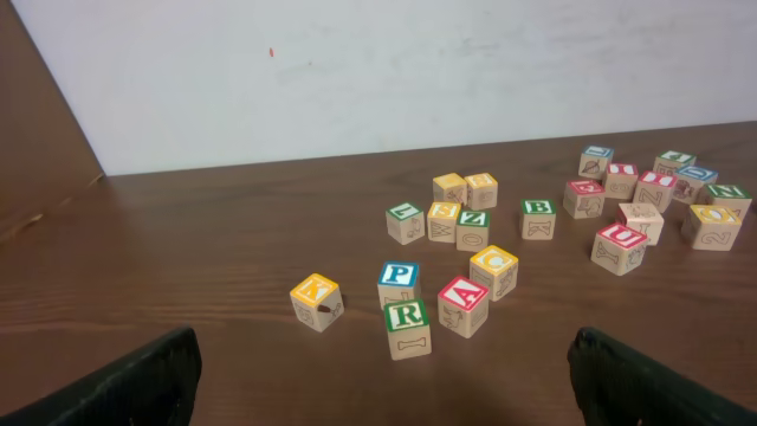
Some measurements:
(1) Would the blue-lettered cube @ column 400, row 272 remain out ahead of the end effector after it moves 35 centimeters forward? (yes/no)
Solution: No.
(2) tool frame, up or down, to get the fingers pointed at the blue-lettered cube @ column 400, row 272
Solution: down
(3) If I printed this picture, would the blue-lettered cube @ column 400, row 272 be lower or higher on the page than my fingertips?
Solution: Higher.
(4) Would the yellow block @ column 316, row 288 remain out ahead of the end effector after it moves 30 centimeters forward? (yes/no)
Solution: No.
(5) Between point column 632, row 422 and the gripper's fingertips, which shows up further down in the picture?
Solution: Point column 632, row 422.
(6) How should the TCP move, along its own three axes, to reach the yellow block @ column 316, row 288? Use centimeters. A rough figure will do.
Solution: 5 left, 12 down and 18 forward
